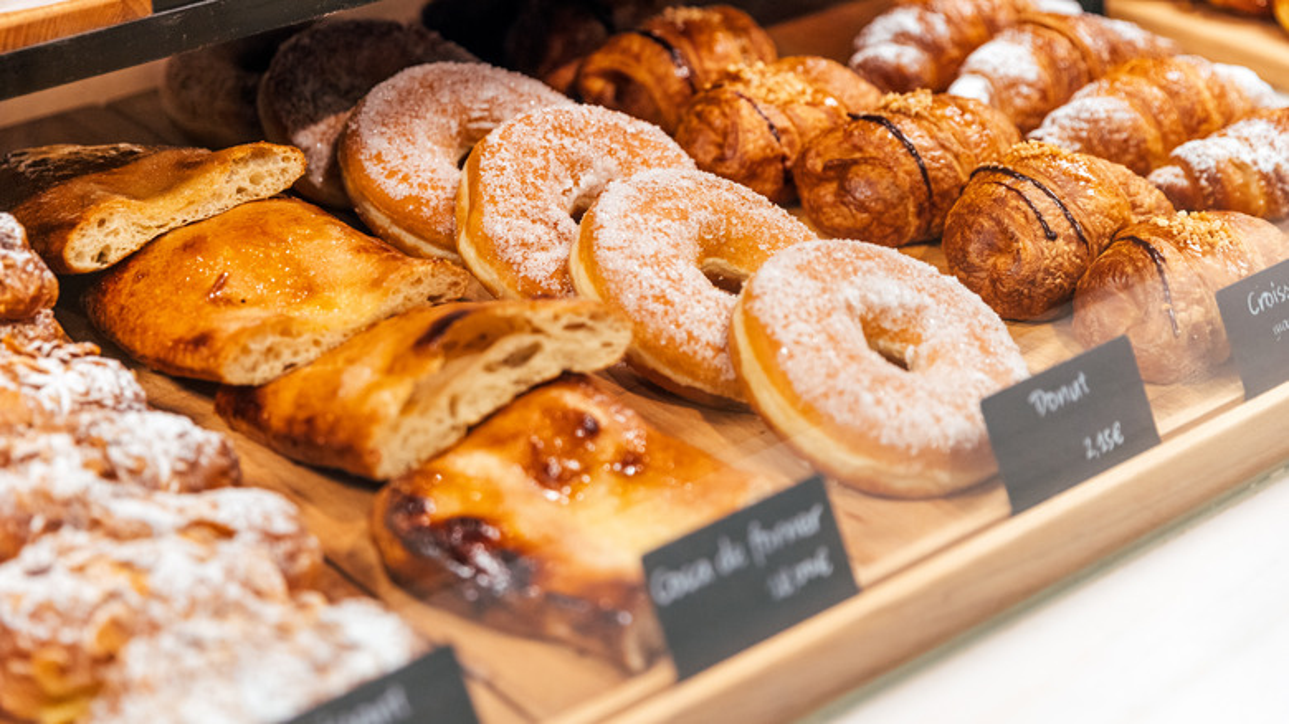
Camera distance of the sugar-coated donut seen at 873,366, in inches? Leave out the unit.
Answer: 24.0
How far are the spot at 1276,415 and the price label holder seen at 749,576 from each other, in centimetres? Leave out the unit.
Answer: 23.3
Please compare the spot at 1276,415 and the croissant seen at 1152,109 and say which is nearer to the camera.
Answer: spot at 1276,415
